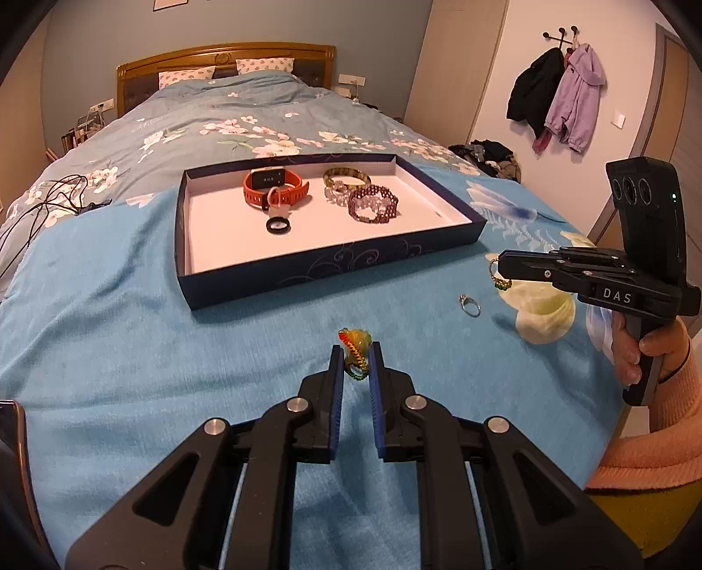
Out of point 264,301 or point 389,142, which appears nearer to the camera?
point 264,301

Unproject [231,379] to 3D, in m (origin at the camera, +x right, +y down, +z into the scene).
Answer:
(-0.070, 0.056, 0.136)

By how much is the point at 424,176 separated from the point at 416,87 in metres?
2.523

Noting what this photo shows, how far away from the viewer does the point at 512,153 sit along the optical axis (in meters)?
1.429

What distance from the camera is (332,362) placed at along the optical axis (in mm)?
105

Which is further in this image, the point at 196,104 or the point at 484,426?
the point at 196,104

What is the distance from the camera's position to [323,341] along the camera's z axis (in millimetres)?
168

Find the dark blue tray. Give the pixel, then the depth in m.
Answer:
[334,265], 0.202 m

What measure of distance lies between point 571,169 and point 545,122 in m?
0.320

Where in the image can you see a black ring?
[277,227]

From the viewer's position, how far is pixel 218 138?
0.498 meters

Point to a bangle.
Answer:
(347, 178)

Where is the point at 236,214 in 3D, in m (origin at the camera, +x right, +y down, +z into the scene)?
(-0.118, -0.068, 0.246)

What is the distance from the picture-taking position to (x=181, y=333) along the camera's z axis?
5.82 inches

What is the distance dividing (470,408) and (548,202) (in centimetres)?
174.6

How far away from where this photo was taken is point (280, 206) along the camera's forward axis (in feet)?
0.823

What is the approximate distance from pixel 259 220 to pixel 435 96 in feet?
8.077

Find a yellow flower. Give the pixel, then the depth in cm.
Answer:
(354,344), 12.4 cm

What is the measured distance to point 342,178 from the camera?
1.118 ft

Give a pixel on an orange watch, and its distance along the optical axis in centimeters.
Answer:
[253,197], 25.1 centimeters

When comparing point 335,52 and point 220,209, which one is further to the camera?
point 335,52

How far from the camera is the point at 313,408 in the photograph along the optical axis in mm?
79

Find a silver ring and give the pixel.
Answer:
[470, 306]
